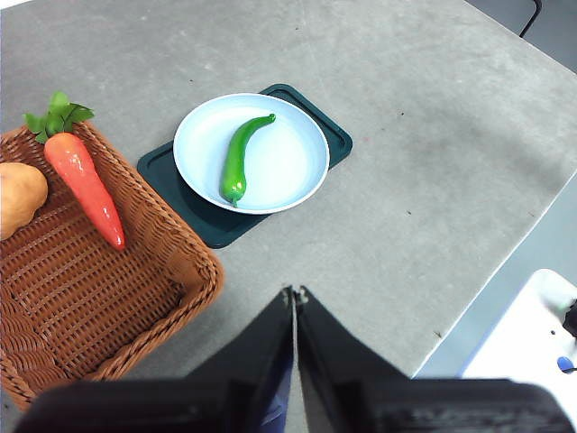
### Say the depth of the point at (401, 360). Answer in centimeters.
44.5 centimeters.

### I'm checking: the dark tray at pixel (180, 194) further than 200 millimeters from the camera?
Yes.

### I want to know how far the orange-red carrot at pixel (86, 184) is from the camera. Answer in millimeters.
436 millimeters.

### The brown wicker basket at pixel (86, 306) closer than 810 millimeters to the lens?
Yes.

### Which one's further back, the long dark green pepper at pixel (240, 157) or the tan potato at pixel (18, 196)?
The long dark green pepper.

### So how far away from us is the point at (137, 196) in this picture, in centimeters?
43.7 centimeters.

